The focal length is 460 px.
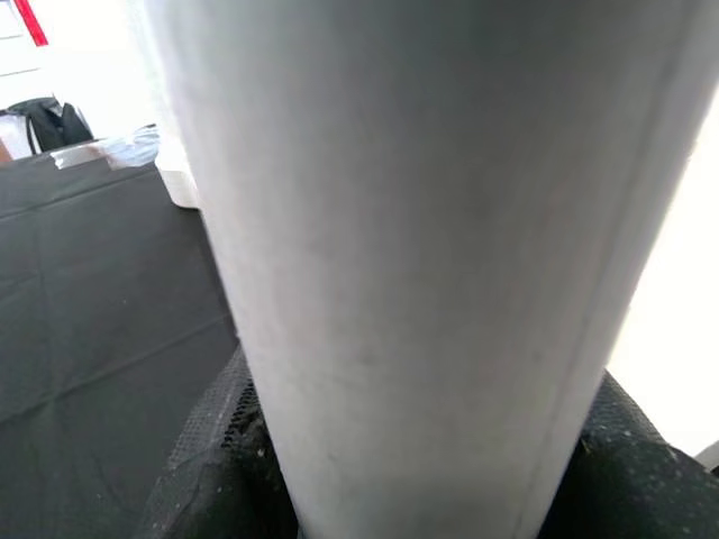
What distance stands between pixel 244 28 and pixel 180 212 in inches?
16.68

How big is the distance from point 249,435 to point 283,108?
4.3cm

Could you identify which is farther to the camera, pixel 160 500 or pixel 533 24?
pixel 160 500

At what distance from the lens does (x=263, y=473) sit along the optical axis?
6.1 centimetres

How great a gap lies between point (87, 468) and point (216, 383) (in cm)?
18.5

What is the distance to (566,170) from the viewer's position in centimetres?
4.1

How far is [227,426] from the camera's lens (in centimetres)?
6.2

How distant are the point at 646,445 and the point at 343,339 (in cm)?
4.3

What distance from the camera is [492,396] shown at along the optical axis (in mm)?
52

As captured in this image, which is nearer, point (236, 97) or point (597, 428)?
point (236, 97)

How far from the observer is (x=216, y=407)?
0.07m

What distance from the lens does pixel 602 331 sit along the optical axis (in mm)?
53

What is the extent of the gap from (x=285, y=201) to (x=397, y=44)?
1.7 cm

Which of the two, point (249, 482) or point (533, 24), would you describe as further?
point (249, 482)

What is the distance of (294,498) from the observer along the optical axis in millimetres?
60

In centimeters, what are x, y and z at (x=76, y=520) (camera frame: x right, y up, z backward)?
(-11.7, -10.6, -18.8)

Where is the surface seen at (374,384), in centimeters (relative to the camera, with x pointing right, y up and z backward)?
(0.2, -1.4, -5.2)

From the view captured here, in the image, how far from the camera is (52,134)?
877mm

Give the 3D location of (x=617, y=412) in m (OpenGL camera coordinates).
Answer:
(0.036, -0.021, -0.063)

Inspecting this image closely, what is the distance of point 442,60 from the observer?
0.120 ft
